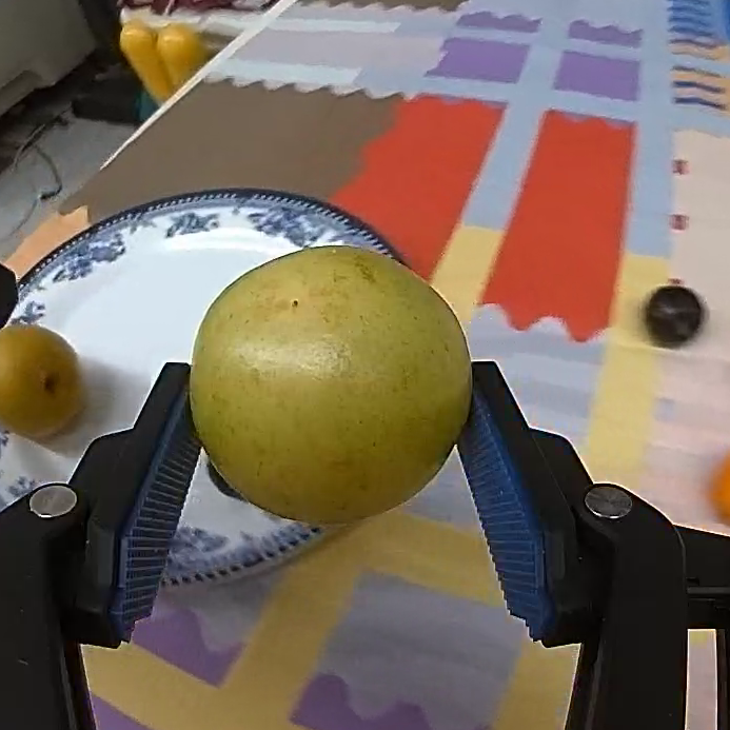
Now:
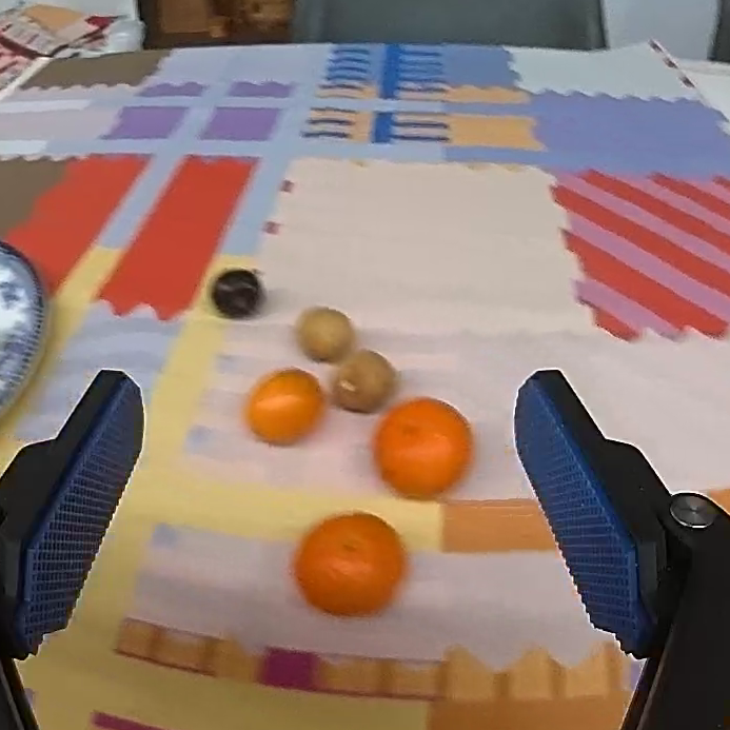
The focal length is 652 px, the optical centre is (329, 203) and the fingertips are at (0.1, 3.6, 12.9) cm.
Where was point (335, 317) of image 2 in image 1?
out of view
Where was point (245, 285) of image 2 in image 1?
[690, 309]
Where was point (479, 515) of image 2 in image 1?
out of view
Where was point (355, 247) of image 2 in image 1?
out of view
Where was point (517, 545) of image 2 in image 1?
out of view
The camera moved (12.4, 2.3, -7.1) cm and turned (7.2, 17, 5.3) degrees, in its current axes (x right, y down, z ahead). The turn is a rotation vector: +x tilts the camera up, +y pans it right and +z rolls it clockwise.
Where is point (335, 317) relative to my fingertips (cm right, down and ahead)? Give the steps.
Same point in image 1: out of view, so can't triangulate
Depth by eye: about 30.8 cm
Right of the camera = (x - centre x) * depth / focal length = (335 - 329) * 30.8 / 652 = 0.3 cm
Down from the camera = (y - centre y) * depth / focal length = (317 - 203) * 30.8 / 652 = 5.4 cm
Offset = (right, down, depth) - fingertips = (0.3, 5.4, 30.8) - (0.1, 3.6, 12.9) = (0.2, 1.8, 17.9) cm
Is that point where the fingertips would close? no
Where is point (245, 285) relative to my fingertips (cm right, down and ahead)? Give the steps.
Same point in image 1: (690, 309)
Lens distortion: too large to triangulate
Depth by eye: about 33.5 cm
Right of the camera = (x - centre x) * depth / focal length = (245 - 329) * 33.5 / 652 = -4.3 cm
Down from the camera = (y - centre y) * depth / focal length = (285 - 203) * 33.5 / 652 = 4.2 cm
Offset = (right, down, depth) - fingertips = (-4.3, 4.2, 33.5) - (0.1, 3.6, 12.9) = (-4.4, 0.6, 20.6) cm
Is that point where the fingertips would close? no
